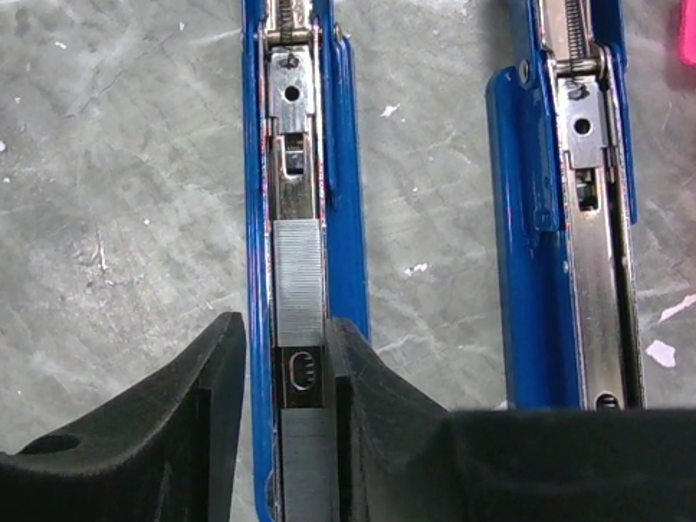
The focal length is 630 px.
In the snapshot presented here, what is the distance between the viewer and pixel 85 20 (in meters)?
0.18

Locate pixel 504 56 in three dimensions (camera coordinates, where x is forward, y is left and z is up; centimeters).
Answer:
(18.3, -4.5, 5.9)

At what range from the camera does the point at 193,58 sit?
18.5 cm

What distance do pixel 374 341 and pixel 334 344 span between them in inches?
2.68

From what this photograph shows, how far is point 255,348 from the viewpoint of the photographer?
0.17m

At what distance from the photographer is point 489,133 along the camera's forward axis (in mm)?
183

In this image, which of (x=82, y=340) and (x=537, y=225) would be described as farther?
(x=82, y=340)

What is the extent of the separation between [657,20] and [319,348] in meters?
0.13

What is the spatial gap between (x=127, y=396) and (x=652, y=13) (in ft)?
0.57

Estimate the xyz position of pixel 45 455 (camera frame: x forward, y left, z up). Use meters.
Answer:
(0.067, 0.034, -0.022)

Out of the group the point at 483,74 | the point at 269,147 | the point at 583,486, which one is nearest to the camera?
the point at 583,486

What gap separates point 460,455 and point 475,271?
0.15 meters

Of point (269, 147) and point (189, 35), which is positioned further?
point (189, 35)

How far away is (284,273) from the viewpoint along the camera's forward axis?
15.9 cm

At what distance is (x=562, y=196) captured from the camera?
157 mm

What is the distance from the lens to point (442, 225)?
0.18 meters

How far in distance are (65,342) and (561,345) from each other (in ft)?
0.48

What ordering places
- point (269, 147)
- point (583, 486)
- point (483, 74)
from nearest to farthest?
point (583, 486) < point (269, 147) < point (483, 74)

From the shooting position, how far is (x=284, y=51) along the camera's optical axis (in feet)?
0.52

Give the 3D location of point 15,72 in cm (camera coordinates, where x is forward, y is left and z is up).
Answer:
(18.6, 10.4, 5.9)

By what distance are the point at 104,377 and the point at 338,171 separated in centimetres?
9.6

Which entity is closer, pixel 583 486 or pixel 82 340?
pixel 583 486

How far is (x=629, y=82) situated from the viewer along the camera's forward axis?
0.598 ft
